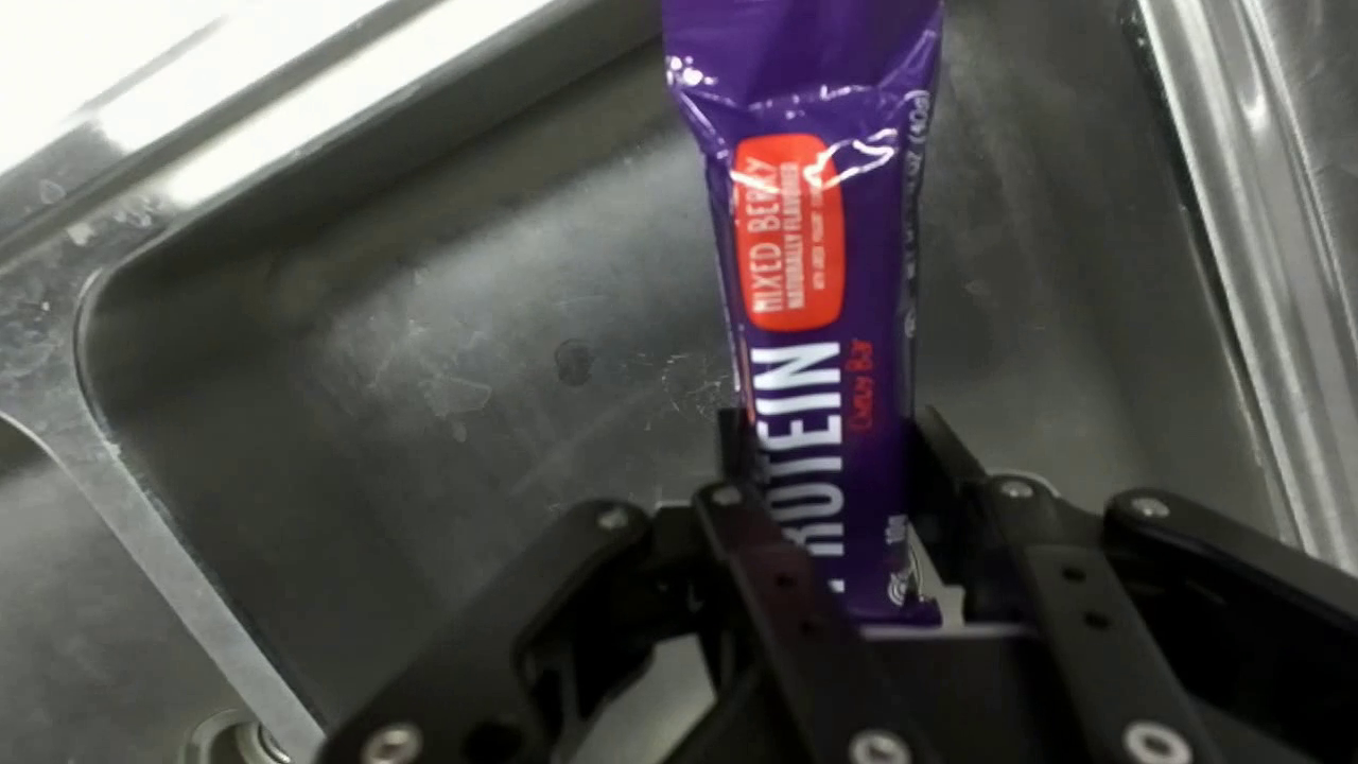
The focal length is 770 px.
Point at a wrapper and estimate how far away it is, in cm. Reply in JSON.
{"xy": [799, 75], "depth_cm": 12.6}
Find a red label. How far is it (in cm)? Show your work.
Position in the image: (785, 178)
Edges: (784, 135), (794, 330)
Size in pixels = sqrt((794 - 784)^2 + (330 - 135)^2) = 195 px
True size: about 3.4 cm
Depth = focal length * true size / size in pixels = 770 * 3.4 / 195 = 13.4 cm
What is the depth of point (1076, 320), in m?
0.353
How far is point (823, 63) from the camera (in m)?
0.125
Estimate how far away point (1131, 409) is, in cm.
36.2
